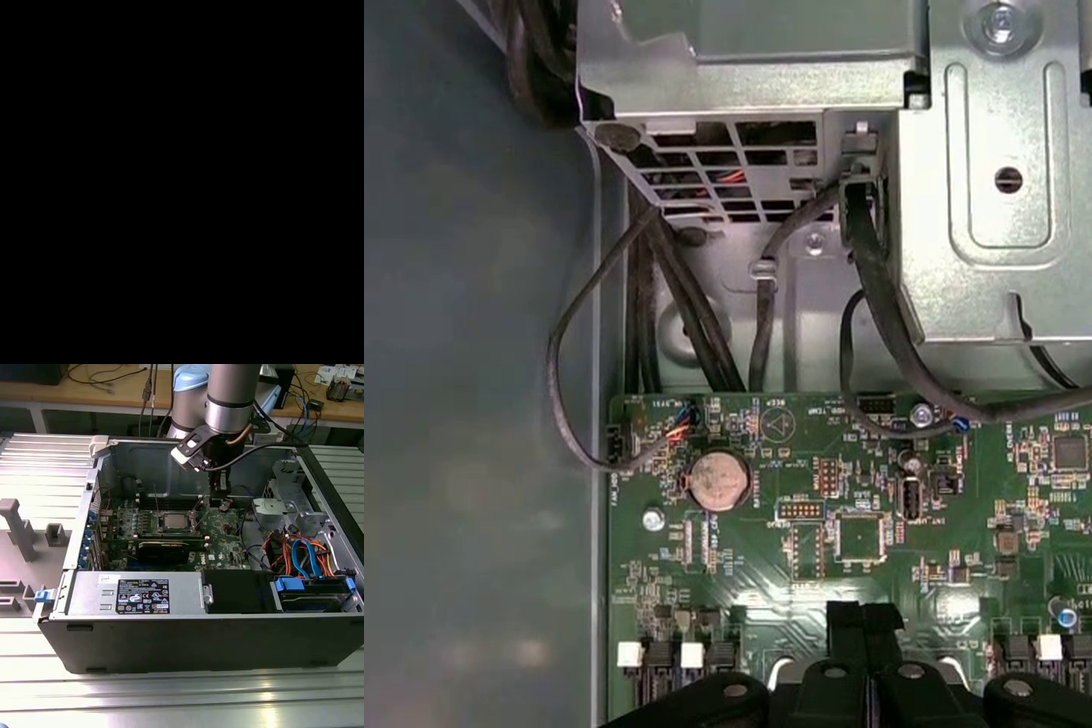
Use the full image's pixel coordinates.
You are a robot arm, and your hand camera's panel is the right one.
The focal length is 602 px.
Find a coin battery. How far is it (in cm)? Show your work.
Position in the image: (719, 480)
Edges: (696, 502), (741, 457)
Size in the image = √((741 − 696)² + (502 − 457)²) = 64 px
Real size ≈ 2.2 cm
Depth = focal length × real size ÷ size in the image = 602 × 2.2 ÷ 64 = 20.7 cm
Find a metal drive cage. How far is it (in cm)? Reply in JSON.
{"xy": [1000, 182], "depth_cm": 13.2}
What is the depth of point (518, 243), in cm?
15.8
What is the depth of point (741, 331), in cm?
23.1
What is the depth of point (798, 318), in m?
0.228
